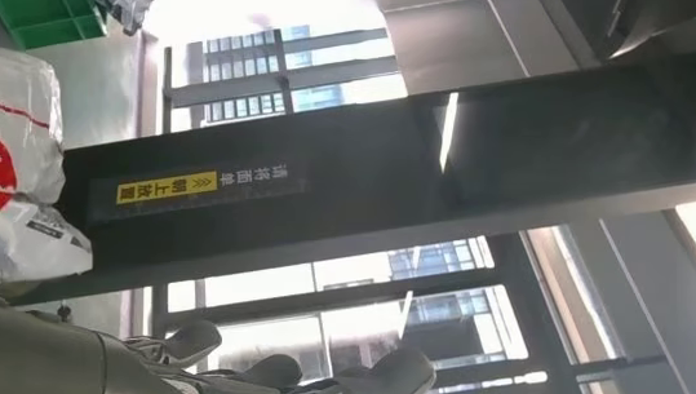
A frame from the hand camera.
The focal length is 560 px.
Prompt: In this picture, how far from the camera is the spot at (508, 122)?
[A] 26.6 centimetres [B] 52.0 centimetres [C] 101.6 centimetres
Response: B

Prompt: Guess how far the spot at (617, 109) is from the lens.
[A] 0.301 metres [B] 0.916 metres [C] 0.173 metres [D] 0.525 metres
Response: D

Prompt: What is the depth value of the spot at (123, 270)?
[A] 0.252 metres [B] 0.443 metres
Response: B

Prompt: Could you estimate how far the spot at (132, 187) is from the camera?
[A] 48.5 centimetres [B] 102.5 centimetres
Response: A

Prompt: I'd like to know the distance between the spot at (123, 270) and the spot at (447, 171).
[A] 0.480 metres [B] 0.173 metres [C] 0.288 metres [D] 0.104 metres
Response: C

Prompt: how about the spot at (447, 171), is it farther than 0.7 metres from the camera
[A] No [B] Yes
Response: A

